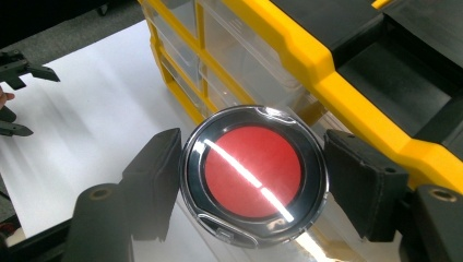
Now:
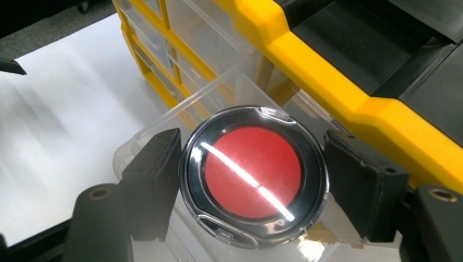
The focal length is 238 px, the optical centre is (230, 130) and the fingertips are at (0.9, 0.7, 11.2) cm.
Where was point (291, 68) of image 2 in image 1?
[335, 106]
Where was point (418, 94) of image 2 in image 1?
[461, 140]
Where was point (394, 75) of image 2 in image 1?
[435, 118]
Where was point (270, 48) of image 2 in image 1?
[317, 87]
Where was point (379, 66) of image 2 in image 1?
[419, 107]
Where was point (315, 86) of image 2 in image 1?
[357, 123]
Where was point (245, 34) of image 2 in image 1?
[290, 70]
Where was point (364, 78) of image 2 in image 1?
[405, 119]
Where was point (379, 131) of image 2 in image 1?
[422, 173]
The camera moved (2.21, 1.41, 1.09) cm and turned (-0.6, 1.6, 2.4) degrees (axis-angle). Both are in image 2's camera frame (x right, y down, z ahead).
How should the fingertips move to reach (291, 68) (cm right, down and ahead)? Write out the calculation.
Match in image 1: (335, 106)
Lens distortion: small
With the camera's turn undone = (335, 106) rotated by (0.6, -1.6, -2.4) degrees = (326, 100)
Parallax in x = 326 - 291 = 35 px
Pixels from centre = 326 - 230 = 96 px
Depth = (focal length × move right - pixels from centre × move ahead) / parallax = (238 × 2.21 - 96 × 1.09) / 35 = (525.98 - 104.64) / 35 = 421.34 / 35 = 12.0 cm
Right of the camera = (x - centre x) × depth / focal length = (291 - 230) × 12.0 / 238 = 3.1 cm
Down from the camera = (y - centre y) × depth / focal length = (68 - 130) × 12.0 / 238 = -3.1 cm
From the fingertips = (right, down, depth) - fingertips = (3.1, -3.1, 12.0) - (0.9, 0.7, 11.2) = (2.2, -3.8, 0.8) cm
Would closing now pinch that exact spot? no
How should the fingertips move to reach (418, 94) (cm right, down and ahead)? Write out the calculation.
Match in image 1: (461, 140)
Lens distortion: small
With the camera's turn undone = (461, 140) rotated by (0.6, -1.6, -2.4) degrees = (449, 128)
Parallax in y = 128 - 94 = 34 px
Pixels from centre = 128 - 130 = -2 px
Depth = (focal length × move down - pixels from centre × move ahead) / parallax = (238 × 1.41 - (-2) × 1.09) / 34 = (335.58 - (-2.18)) / 34 = 337.76 / 34 = 9.9 cm
Right of the camera = (x - centre x) × depth / focal length = (418 - 230) × 9.9 / 238 = 7.8 cm
Down from the camera = (y - centre y) × depth / focal length = (94 - 130) × 9.9 / 238 = -1.5 cm
From the fingertips = (right, down, depth) - fingertips = (7.8, -1.5, 9.9) - (0.9, 0.7, 11.2) = (6.9, -2.2, -1.3) cm
Would closing now pinch that exact spot? no
